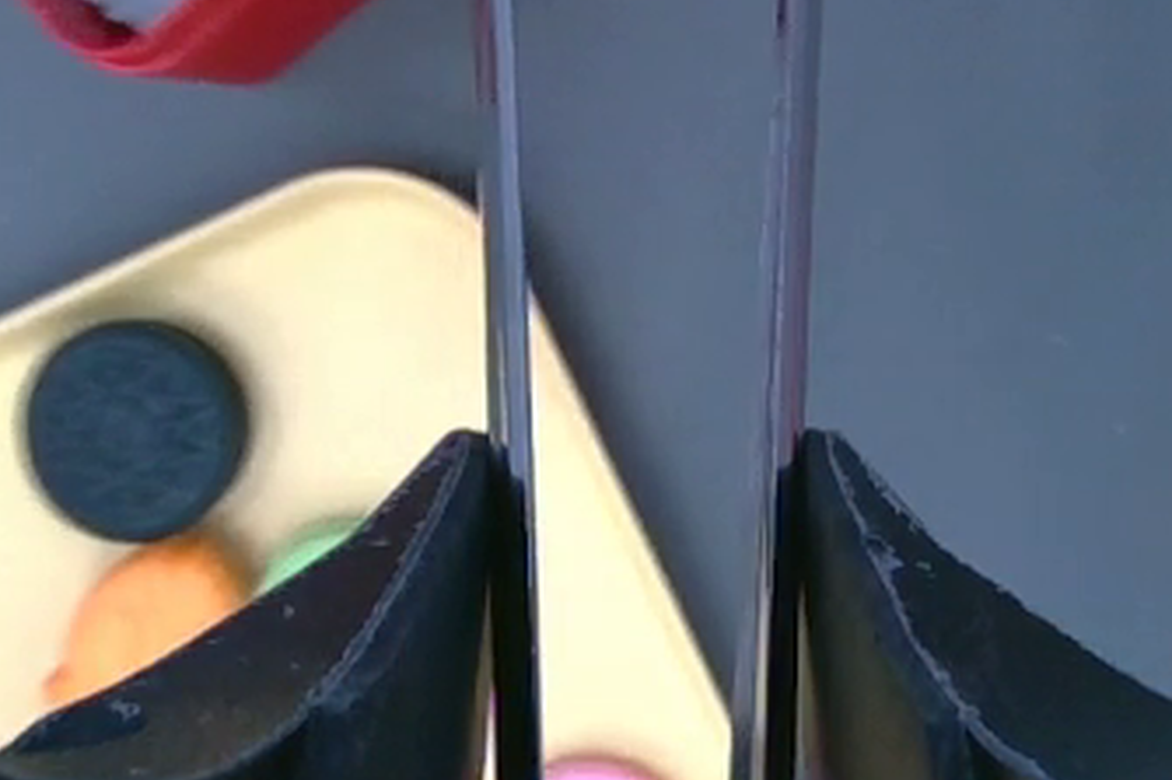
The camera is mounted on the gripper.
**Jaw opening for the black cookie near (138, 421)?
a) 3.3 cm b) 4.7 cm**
b) 4.7 cm

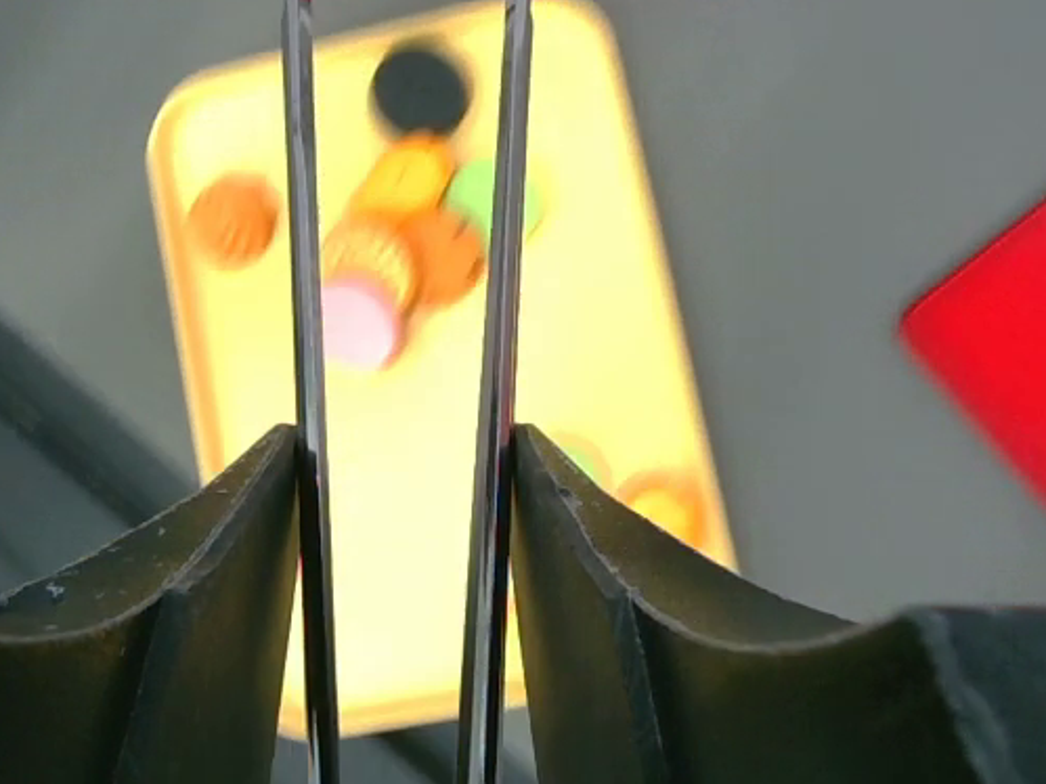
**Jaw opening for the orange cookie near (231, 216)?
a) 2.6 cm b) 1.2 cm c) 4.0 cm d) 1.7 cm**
c) 4.0 cm

